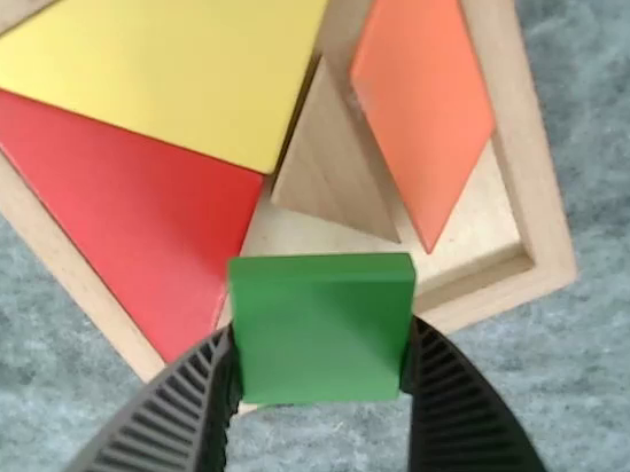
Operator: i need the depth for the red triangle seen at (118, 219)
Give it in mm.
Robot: Somewhere near 123 mm.
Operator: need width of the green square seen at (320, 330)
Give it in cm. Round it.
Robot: About 4 cm, judging by the image.
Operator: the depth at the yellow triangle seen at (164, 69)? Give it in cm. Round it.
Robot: Looks like 11 cm.
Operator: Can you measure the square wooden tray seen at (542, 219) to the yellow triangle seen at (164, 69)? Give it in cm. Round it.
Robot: Roughly 9 cm.
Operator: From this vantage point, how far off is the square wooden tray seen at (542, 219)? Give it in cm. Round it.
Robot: Around 13 cm.
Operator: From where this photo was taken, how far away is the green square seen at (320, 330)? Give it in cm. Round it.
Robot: Maybe 11 cm.
